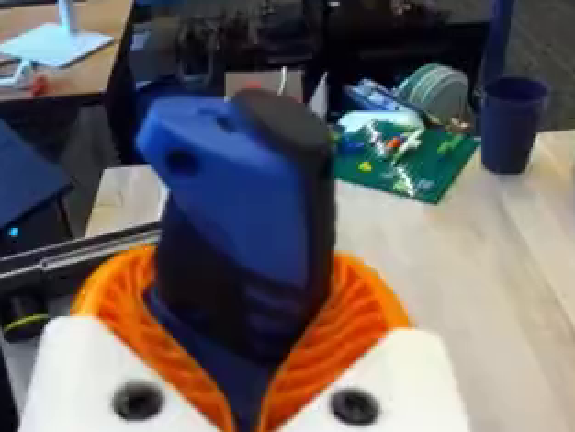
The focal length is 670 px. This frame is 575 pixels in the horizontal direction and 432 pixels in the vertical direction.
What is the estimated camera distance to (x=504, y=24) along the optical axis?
2215mm

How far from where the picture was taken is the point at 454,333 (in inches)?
25.41

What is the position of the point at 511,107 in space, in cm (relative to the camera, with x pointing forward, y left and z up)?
(80.2, -25.6, 12.5)

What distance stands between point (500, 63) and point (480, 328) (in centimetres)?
180.7

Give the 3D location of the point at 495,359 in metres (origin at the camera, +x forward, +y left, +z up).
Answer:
(0.619, -0.184, -0.128)

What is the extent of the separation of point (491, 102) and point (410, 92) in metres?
0.350

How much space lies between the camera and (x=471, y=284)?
0.699 metres

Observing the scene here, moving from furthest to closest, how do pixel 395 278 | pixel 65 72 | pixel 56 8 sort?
1. pixel 56 8
2. pixel 65 72
3. pixel 395 278

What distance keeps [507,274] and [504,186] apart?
0.163m

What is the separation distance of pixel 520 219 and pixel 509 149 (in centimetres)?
10.1

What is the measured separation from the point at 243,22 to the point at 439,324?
2.519m

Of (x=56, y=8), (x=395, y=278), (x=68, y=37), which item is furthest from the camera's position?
(x=56, y=8)

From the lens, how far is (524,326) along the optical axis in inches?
25.54

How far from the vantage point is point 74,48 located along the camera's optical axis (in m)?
1.572

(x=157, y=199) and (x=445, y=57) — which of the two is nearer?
(x=157, y=199)

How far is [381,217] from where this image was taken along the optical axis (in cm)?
79.8

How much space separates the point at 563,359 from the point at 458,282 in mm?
125

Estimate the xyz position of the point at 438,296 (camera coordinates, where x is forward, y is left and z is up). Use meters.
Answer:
(0.686, -0.149, -0.081)

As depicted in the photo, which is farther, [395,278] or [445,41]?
[445,41]

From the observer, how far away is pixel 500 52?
2249 millimetres

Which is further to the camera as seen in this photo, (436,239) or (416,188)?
(416,188)

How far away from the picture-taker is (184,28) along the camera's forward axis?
2828 millimetres

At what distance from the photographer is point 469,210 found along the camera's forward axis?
803 mm
